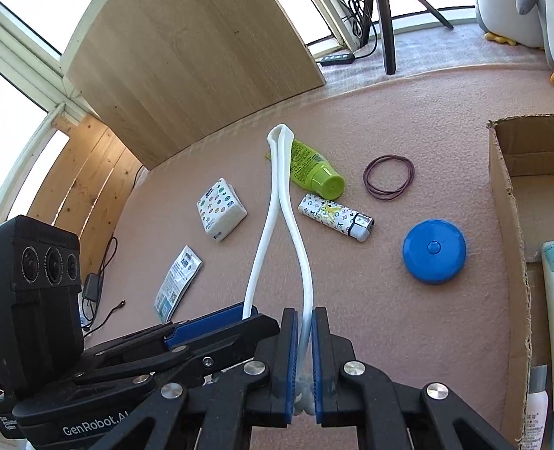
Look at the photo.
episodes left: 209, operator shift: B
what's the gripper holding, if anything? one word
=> cable
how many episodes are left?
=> There are 209 episodes left.
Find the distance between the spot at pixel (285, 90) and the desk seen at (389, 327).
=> About 15.6 inches.
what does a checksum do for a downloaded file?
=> It lets you check that the file wasn't corrupted or changed along the way.
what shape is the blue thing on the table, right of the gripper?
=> It's round, like a disc.
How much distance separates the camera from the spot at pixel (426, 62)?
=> About 11.4 inches.
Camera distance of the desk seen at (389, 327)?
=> About 6.8 inches.
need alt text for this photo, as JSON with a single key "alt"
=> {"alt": "A black robot gripper over a brownish table with a green tube, a dark hair tie, a blue round object and an open cardboard box."}
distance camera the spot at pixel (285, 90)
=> About 16.4 inches.
